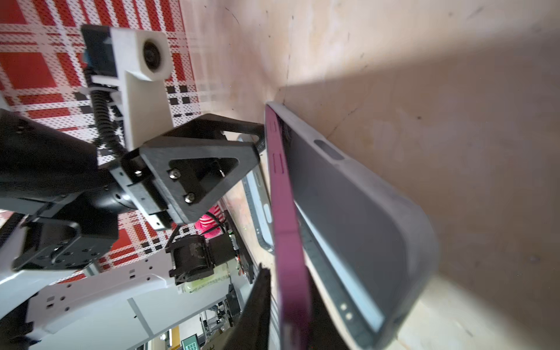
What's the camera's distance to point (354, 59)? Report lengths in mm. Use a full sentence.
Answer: Along the camera's viewing axis, point (354, 59) is 89 millimetres out.
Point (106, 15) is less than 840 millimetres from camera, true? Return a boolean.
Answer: true
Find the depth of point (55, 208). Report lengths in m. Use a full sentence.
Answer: The distance between the lens and point (55, 208) is 0.181 metres.
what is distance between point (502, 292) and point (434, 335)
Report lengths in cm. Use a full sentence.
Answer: A straight line from point (502, 292) to point (434, 335) would be 4.3 centimetres long.
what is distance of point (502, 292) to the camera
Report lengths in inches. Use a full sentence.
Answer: Point (502, 292) sits 2.5 inches from the camera.
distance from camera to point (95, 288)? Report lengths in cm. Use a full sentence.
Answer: Point (95, 288) lies at roughly 34.0 centimetres from the camera.
